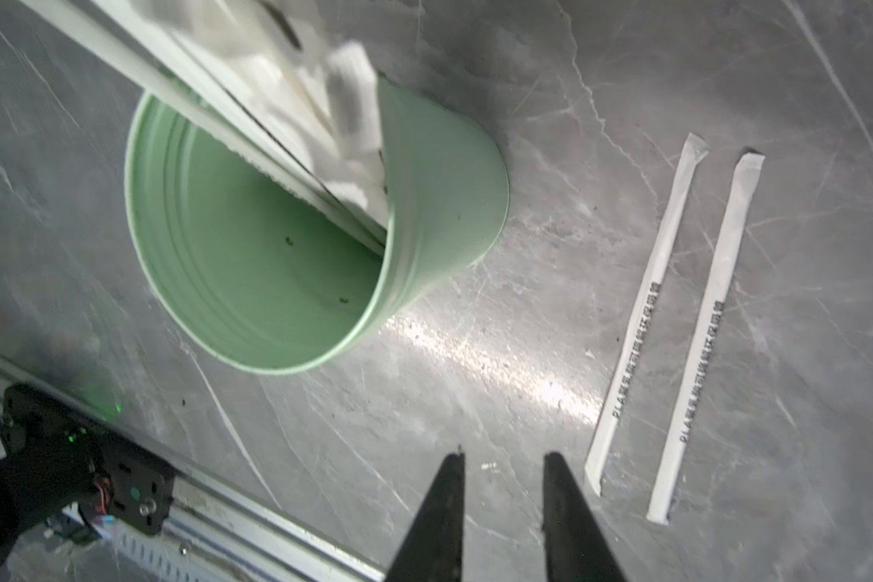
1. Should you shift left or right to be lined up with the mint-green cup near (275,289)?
left
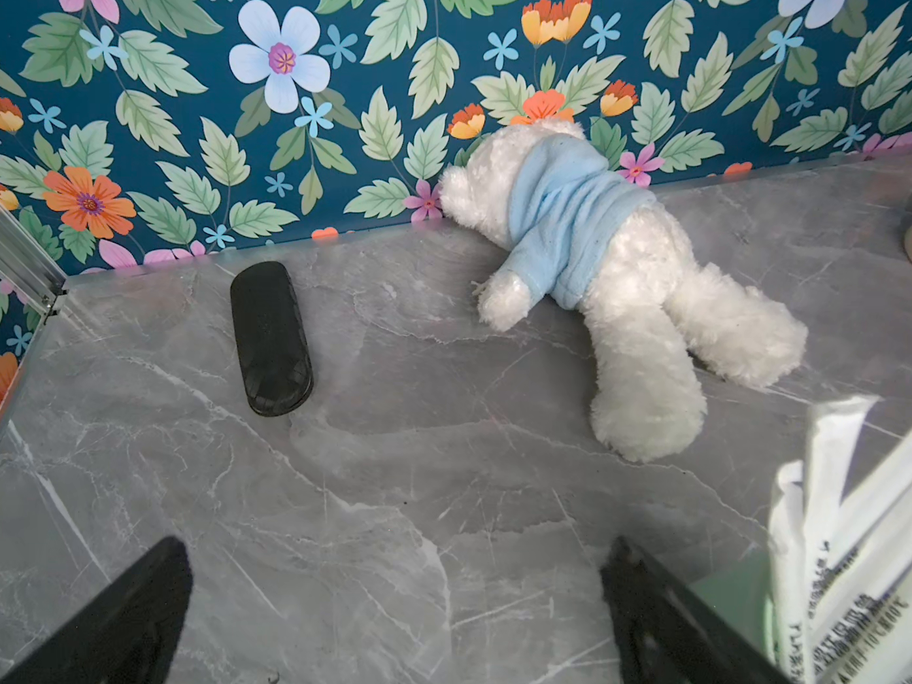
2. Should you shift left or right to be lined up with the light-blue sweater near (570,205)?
right
